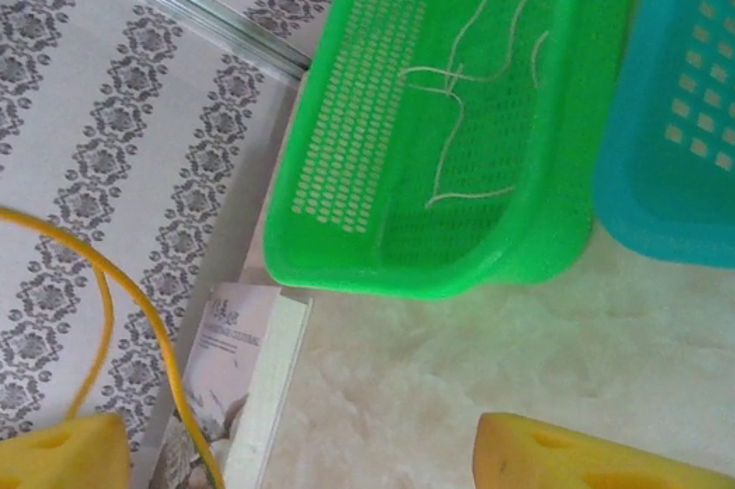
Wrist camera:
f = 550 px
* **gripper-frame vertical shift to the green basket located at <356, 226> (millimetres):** down 132
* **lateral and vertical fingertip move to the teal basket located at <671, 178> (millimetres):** right 139; up 2
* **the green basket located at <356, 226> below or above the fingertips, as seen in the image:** above
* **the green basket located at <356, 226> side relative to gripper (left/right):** right
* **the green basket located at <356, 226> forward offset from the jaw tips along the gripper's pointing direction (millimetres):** 368
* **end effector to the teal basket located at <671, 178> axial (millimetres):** 124
